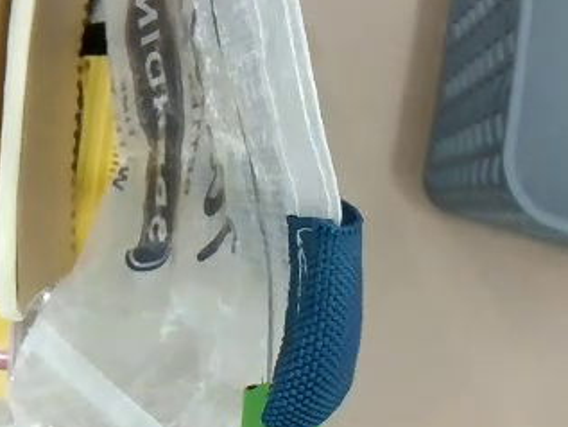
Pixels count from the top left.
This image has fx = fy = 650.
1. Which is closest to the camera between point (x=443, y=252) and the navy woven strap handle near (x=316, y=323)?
The navy woven strap handle near (x=316, y=323)
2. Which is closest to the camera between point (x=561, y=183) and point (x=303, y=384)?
Point (x=303, y=384)
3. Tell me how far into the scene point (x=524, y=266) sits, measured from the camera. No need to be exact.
37 cm
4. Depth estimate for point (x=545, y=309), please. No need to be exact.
37 cm
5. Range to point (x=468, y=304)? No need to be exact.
36 cm
